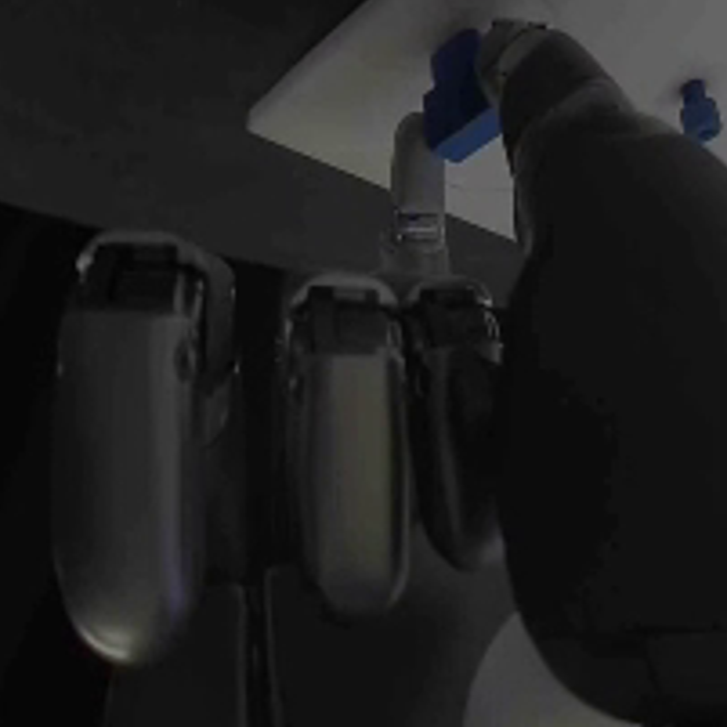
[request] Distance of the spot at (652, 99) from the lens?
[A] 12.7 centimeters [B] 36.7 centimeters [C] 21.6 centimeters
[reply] [A] 12.7 centimeters
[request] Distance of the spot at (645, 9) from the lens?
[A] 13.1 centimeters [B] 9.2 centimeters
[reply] [B] 9.2 centimeters
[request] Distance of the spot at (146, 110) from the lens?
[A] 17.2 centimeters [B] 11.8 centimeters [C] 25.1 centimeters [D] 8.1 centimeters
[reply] [A] 17.2 centimeters
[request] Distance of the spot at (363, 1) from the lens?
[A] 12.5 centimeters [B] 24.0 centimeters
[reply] [A] 12.5 centimeters
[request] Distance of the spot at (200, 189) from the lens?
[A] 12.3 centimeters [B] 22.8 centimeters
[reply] [B] 22.8 centimeters
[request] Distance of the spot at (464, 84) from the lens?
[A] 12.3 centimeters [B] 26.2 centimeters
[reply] [A] 12.3 centimeters
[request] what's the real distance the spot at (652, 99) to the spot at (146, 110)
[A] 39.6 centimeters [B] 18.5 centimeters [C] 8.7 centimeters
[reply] [B] 18.5 centimeters
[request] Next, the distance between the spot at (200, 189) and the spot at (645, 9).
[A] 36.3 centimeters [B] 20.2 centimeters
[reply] [B] 20.2 centimeters
